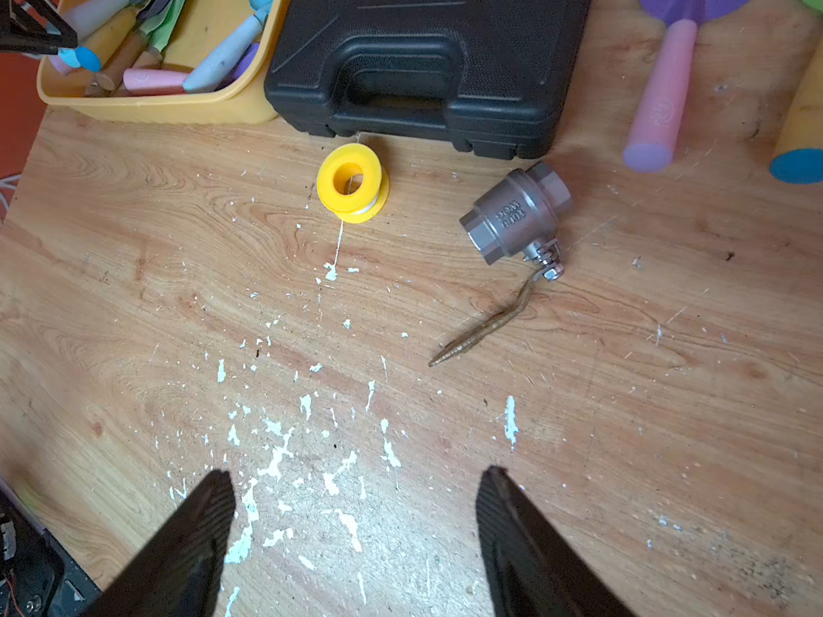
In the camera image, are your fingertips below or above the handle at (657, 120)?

In the camera image, the fingertips are below the handle at (657, 120).

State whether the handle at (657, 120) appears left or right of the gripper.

Right!

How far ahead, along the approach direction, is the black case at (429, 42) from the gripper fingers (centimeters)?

24.1 centimeters along the approach axis.

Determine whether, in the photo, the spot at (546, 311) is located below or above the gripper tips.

The spot at (546, 311) appears above the gripper tips in the photo.

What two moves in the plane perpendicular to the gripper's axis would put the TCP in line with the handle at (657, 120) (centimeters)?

It's 17.8 centimeters right and 6.4 centimeters up.

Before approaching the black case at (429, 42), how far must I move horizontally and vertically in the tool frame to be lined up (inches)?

Shift 1.9 inches right and 4.1 inches up.

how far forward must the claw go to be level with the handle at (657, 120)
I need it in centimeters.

17.9 centimeters in the pointing direction.

